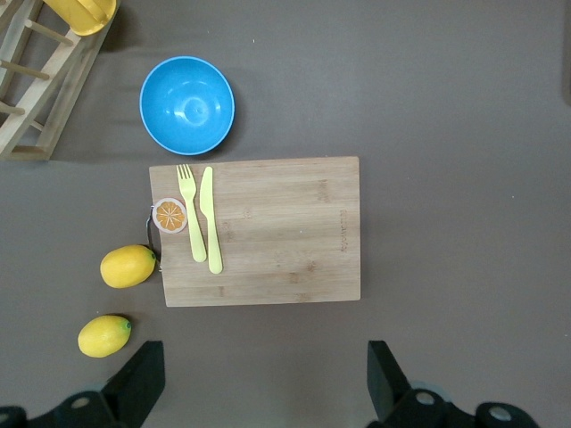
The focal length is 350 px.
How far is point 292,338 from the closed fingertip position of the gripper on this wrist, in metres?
0.468

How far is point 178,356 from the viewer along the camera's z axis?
61.7 centimetres

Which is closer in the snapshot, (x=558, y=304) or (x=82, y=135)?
(x=82, y=135)

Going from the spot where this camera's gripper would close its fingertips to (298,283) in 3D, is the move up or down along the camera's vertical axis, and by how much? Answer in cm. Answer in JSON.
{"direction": "down", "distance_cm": 4.6}

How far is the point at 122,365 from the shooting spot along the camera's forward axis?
622mm

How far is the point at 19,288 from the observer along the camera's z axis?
597mm

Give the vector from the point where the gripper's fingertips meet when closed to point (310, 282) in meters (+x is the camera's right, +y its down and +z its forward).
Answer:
(0.048, 0.045, 0.410)

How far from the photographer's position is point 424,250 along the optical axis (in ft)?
1.887

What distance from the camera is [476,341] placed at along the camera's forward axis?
60.4 cm

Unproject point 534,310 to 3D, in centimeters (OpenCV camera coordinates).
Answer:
(42.6, 16.1, 59.3)

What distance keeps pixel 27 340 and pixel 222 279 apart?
380mm

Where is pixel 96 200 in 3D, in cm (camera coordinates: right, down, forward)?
(-31.6, -2.9, 56.6)

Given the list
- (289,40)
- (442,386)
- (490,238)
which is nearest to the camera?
(289,40)

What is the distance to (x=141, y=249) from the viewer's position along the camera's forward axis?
1.812ft

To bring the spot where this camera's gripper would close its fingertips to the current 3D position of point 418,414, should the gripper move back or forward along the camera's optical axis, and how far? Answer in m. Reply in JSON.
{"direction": "back", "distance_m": 0.068}

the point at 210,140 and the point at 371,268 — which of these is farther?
the point at 371,268

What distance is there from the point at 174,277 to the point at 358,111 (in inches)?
15.83

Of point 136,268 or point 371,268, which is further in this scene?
point 371,268

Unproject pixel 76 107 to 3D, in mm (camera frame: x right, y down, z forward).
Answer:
(-334, -174, 539)

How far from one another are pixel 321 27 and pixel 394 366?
516 millimetres

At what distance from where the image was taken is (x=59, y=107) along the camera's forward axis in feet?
1.701

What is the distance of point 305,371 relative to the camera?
619 mm

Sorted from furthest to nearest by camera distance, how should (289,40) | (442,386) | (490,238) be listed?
(442,386), (490,238), (289,40)

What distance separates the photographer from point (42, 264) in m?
0.588

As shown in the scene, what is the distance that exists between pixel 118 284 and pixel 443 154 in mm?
556

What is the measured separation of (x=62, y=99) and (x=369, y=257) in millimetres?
540

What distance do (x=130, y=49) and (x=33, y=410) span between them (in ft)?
2.202
